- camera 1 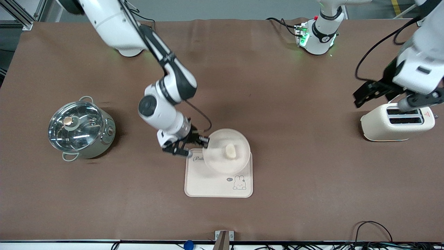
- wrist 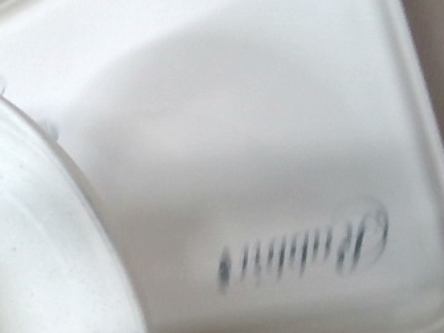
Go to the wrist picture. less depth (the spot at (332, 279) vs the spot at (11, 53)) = The spot at (332, 279)
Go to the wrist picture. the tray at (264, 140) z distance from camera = 24.8 centimeters
